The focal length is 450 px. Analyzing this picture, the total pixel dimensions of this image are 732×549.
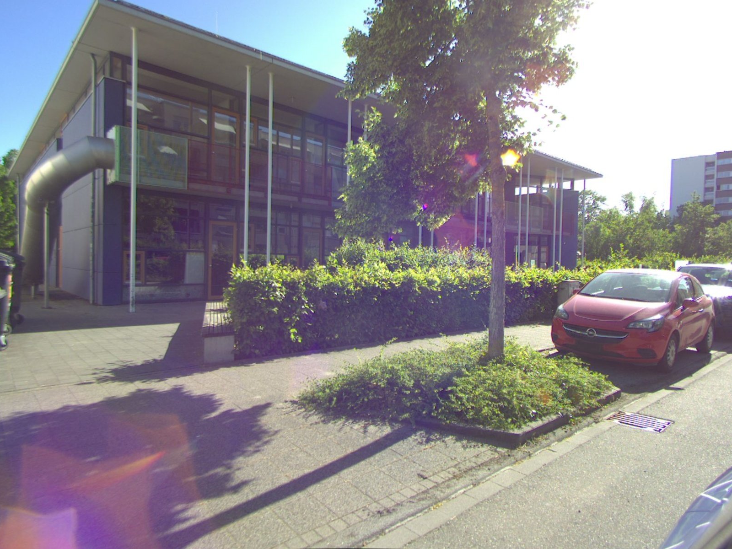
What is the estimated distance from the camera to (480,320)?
10262 millimetres

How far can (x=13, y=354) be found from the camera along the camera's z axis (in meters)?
6.24

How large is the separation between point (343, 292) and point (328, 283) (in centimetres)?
29

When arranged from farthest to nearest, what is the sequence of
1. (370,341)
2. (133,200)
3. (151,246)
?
(151,246), (133,200), (370,341)

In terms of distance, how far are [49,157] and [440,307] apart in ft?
32.7

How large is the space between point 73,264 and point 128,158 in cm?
606

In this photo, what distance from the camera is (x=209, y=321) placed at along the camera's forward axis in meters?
7.08

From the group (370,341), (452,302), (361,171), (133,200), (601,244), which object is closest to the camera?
(361,171)

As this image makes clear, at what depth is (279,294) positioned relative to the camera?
659cm

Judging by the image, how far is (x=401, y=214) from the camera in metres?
6.56

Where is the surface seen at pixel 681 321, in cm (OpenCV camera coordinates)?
(472, 68, 697)

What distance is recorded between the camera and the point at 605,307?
7.09 m

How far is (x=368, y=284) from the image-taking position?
800cm

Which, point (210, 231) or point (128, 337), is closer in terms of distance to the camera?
point (128, 337)

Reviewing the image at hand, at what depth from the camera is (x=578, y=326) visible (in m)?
7.49

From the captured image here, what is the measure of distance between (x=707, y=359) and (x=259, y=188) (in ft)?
38.6

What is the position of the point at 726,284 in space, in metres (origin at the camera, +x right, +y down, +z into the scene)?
(8.41, 0.23, 10.92)

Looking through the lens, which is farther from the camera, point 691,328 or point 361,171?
point 691,328

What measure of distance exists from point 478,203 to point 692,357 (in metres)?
13.6

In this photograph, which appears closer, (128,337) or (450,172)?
(450,172)

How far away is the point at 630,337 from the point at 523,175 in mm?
23613

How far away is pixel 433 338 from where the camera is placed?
8.35 metres

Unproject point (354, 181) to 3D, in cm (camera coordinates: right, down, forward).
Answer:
(-17, -132, 668)
